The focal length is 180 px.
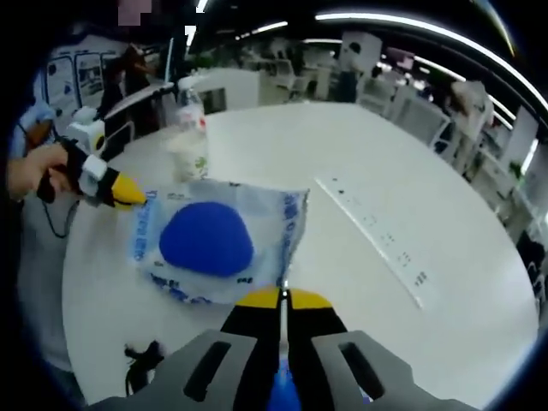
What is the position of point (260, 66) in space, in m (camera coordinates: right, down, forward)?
(-0.623, -3.985, 3.894)

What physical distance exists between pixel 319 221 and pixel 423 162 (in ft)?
1.511

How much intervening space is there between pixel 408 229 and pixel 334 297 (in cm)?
18.3

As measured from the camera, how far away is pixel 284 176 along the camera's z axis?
1.056 feet

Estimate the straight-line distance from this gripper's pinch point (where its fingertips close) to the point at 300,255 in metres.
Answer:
0.094

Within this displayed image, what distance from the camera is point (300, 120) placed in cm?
52.3

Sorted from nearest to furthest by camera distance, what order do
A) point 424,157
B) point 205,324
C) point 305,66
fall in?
point 205,324 < point 424,157 < point 305,66

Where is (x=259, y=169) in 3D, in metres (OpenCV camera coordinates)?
(-0.043, -0.073, 0.332)

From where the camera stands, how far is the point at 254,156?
36.3 centimetres

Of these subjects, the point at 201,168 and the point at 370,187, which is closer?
the point at 201,168

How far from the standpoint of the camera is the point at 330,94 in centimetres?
322.9

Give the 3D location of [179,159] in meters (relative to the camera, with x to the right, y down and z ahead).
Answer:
(-0.160, -0.076, 0.240)

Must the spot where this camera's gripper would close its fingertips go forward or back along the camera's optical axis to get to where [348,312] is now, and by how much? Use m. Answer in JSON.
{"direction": "forward", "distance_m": 0.045}

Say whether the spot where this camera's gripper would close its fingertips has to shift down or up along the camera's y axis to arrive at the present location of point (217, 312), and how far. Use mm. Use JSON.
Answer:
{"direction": "down", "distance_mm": 54}

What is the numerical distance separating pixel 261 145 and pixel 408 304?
0.409 metres

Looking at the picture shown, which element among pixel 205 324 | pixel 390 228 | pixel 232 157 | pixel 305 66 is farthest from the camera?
pixel 305 66

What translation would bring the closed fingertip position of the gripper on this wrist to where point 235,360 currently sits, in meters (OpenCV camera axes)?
(-0.027, -0.004, -0.084)

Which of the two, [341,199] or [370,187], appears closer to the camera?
[341,199]

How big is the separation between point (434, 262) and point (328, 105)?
2.378ft

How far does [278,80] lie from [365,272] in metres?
3.297

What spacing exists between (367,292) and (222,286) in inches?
6.67

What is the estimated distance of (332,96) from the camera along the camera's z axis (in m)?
3.187

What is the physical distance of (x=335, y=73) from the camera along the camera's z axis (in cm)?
283.3

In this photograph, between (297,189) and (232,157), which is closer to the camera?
(297,189)

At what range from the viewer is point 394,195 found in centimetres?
31.0

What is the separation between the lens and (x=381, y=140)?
1.596 ft

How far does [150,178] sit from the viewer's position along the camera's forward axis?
1.004ft
